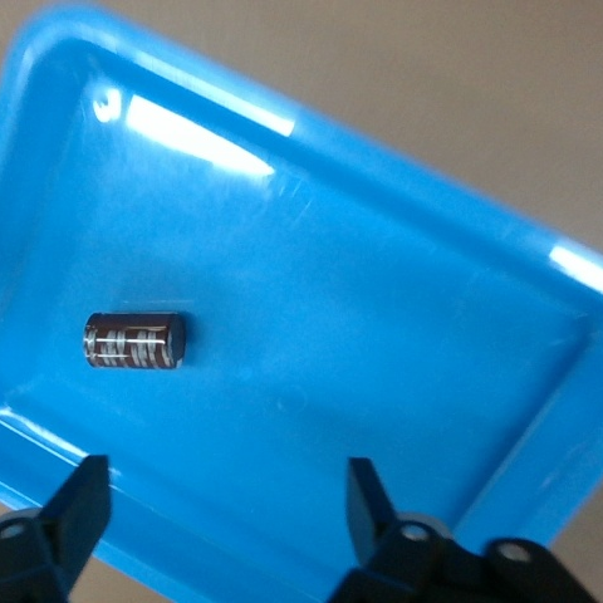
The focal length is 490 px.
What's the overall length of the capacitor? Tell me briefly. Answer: The actual length of the capacitor is close to 5.1 centimeters.
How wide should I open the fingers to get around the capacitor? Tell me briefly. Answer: Measured across, the capacitor comes to 2.8 centimeters.
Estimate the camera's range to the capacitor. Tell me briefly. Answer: From where the picture was taken, the capacitor is about 23.8 centimeters away.
